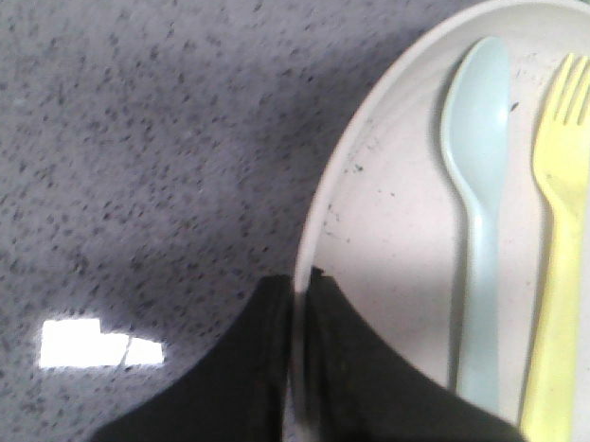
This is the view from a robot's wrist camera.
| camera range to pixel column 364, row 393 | 6.9 cm. |
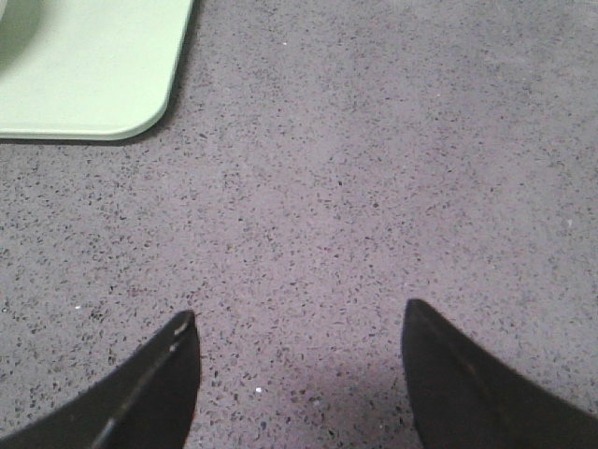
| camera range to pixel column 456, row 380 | 8.1 cm. |
